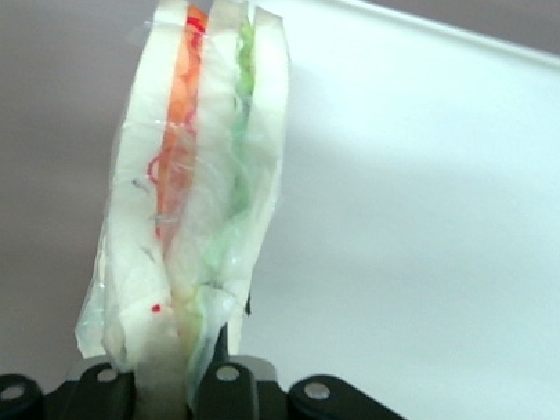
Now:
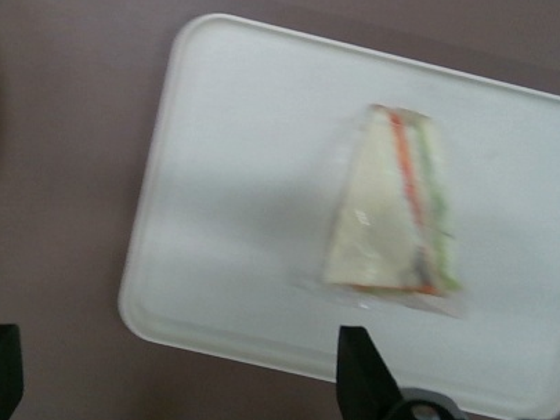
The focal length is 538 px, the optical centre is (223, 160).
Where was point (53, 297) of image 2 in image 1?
[41, 347]
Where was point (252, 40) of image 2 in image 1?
[318, 14]
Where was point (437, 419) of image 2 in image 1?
on the gripper
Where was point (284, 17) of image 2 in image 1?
out of view
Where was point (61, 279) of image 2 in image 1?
[52, 325]
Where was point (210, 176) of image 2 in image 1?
hidden
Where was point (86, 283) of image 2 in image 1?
hidden
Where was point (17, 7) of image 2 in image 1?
out of view
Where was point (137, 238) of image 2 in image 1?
hidden
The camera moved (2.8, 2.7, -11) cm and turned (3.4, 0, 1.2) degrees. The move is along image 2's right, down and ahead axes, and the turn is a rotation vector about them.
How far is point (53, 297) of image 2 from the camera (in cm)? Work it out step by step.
In image 1: (41, 347)
Lens distortion: small
With the camera's turn undone = (41, 347) rotated by (-3.4, 0, -1.2) degrees = (41, 387)
Disparity in y = 387 - 297 = 90 px
Pixels from centre = 387 - 160 = 227 px
Depth = (focal length * move down - pixels from centre * move ahead) / disparity = (538 * 2.7 - 227 * (-11)) / 90 = (1452.6 - (-2497)) / 90 = 3949.6 / 90 = 43.9 cm
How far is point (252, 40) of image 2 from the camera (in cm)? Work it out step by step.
In image 1: (318, 14)
Lens distortion: small
With the camera's turn undone = (318, 14) rotated by (-3.4, 0, -1.2) degrees = (314, 46)
Disparity in x = 314 - 252 = 62 px
Pixels from centre = 314 - 223 = 91 px
Depth = (focal length * move right - pixels from centre * move ahead) / disparity = (538 * 2.8 - 91 * (-11)) / 62 = (1506.4 - (-1001)) / 62 = 2507.4 / 62 = 40.4 cm
